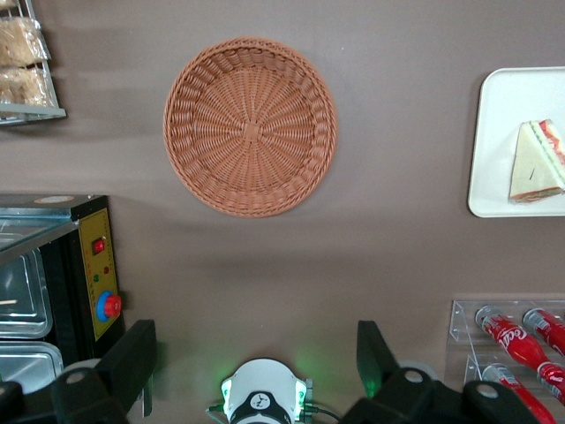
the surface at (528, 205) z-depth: 0.650 m
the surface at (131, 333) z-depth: 0.133 m
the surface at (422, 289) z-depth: 0.701 m
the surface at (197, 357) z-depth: 0.752 m
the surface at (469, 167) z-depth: 0.637 m
